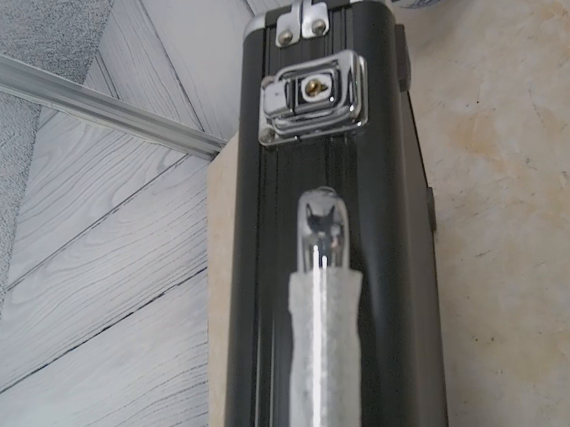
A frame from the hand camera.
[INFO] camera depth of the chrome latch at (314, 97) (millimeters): 144
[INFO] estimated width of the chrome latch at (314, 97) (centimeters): 3.8
